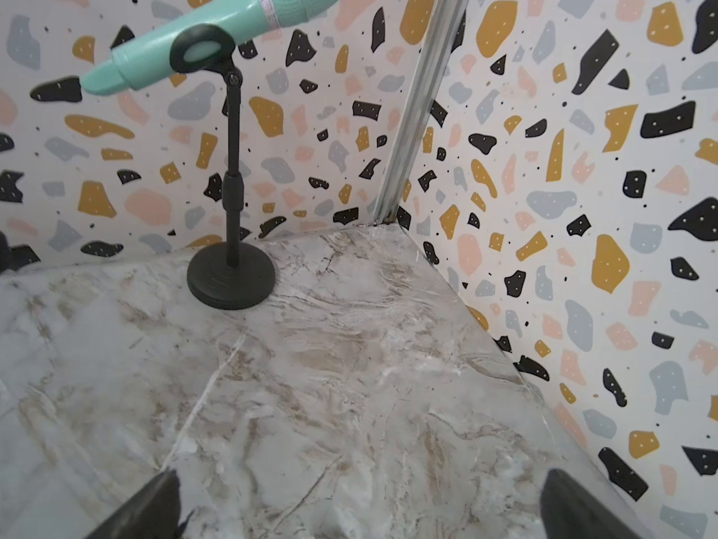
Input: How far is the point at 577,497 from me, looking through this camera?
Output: Approx. 0.080 metres
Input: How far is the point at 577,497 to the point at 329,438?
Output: Approx. 0.339 metres
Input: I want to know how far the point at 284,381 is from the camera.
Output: Approx. 0.422 metres
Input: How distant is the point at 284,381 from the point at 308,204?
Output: Approx. 0.323 metres
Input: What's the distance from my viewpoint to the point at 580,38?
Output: Approx. 0.408 metres
